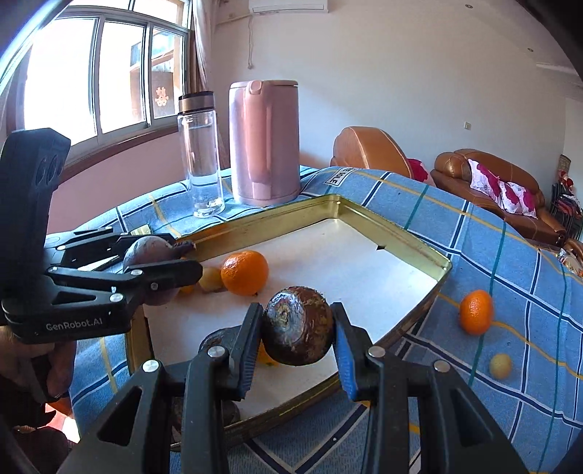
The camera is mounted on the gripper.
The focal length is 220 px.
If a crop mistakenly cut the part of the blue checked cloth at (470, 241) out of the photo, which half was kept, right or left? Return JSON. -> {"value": "left"}
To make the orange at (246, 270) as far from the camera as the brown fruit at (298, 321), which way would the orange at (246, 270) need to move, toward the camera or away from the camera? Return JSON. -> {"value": "toward the camera"}
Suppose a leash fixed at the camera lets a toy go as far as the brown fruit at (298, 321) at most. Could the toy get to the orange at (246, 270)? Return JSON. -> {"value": "no"}
